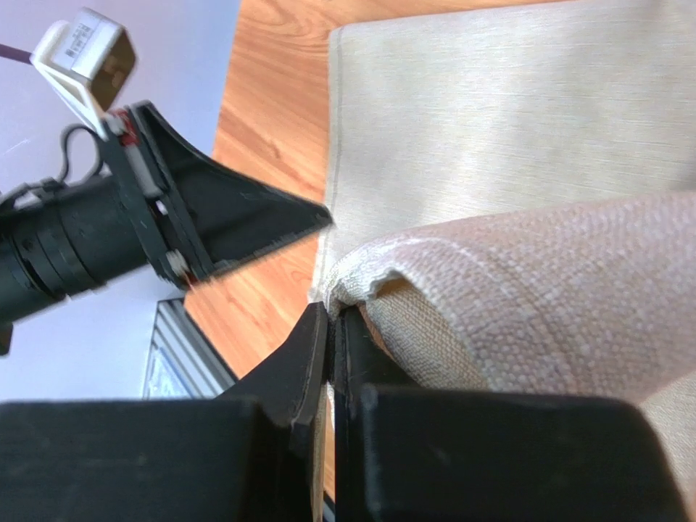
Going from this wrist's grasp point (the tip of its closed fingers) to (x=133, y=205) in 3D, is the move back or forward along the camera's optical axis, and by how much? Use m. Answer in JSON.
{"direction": "forward", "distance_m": 0.082}

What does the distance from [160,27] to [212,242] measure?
331 millimetres

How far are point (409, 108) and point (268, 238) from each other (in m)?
0.14

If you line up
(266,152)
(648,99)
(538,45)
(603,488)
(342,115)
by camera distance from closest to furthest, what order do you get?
(603,488), (648,99), (538,45), (342,115), (266,152)

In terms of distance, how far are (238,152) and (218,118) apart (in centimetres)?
7.3

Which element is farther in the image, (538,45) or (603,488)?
(538,45)

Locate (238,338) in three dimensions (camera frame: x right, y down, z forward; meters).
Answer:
(-0.123, 0.088, 0.521)

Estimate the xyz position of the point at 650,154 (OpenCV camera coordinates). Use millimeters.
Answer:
(146, -52, 230)

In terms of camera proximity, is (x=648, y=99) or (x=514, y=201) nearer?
(x=648, y=99)

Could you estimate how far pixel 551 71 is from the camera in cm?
25.8

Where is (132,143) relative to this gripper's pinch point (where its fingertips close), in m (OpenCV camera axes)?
(-0.107, -0.078, 0.090)

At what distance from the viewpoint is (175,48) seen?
487mm

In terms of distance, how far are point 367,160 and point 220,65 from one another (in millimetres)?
262

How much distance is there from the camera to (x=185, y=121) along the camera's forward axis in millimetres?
535

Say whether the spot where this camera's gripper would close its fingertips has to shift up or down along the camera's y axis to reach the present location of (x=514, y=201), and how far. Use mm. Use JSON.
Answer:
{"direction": "up", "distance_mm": 52}

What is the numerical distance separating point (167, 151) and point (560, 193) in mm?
216

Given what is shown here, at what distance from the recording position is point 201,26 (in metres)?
0.49

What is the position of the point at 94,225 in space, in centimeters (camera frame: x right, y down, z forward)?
(-13.0, -1.8, 23.4)

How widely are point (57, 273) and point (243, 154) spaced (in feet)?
0.90

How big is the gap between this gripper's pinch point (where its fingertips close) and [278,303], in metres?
0.32

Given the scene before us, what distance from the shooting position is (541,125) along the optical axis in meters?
0.27

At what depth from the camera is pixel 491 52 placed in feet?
0.92

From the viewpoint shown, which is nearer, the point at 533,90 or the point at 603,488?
the point at 603,488

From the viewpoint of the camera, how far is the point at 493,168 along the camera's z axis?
0.944 ft

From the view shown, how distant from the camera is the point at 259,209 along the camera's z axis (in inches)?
10.51

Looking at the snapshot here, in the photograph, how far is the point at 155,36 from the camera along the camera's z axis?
18.40 inches

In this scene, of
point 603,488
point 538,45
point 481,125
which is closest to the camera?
point 603,488
